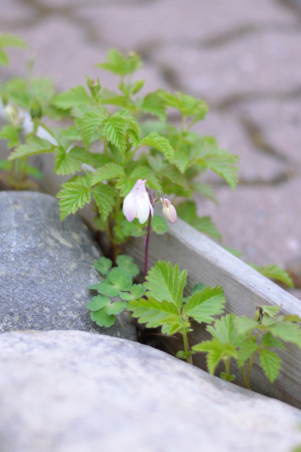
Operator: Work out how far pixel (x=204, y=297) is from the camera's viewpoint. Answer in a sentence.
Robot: Pixel (x=204, y=297) has a depth from the camera of 18.9 in.
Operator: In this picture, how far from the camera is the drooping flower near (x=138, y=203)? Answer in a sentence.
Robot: Along the camera's viewing axis, the drooping flower near (x=138, y=203) is 18.2 in out.
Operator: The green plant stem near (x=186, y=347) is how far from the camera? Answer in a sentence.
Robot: The green plant stem near (x=186, y=347) lies at roughly 18.9 in from the camera.
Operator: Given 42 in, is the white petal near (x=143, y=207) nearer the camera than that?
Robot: yes
